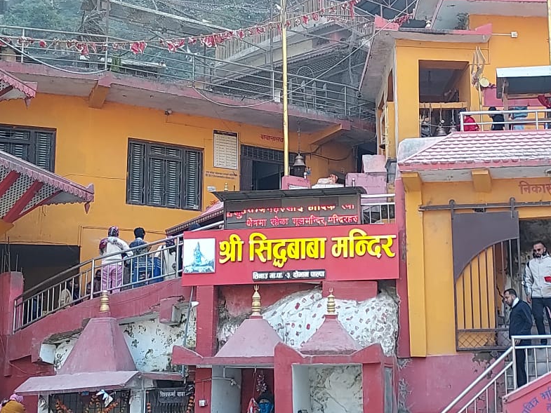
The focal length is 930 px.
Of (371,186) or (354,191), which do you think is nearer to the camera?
(354,191)

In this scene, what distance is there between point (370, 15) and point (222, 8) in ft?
13.2

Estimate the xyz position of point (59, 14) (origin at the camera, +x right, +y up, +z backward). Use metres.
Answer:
(-6.86, 6.18, -31.20)

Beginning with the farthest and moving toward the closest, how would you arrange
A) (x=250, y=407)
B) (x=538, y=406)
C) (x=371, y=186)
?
(x=371, y=186)
(x=250, y=407)
(x=538, y=406)

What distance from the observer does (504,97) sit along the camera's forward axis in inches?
680

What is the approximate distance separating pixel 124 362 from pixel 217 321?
1619mm

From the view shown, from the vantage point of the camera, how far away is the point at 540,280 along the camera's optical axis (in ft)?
44.4

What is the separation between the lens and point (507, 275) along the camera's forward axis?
14.8 m

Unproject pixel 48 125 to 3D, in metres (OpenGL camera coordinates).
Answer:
(-5.10, 1.83, -22.04)

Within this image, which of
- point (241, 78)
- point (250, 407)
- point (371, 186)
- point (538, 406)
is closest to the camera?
point (538, 406)

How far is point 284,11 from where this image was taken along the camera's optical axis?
19.6m

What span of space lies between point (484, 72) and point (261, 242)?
26.3ft

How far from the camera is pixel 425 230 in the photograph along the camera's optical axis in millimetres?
14529

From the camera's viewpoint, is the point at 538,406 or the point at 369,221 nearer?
the point at 538,406

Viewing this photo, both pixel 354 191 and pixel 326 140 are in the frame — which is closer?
pixel 354 191

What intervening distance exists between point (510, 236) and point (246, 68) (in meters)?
11.3

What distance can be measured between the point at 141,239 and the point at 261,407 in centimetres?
657

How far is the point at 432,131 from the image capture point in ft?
66.0

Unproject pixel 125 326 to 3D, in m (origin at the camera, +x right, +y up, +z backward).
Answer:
(-2.60, -2.11, -16.76)

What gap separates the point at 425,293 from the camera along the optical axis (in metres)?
14.3

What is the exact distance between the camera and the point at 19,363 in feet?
58.7

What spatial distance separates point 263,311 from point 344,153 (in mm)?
11085

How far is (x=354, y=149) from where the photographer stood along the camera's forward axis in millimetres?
25641
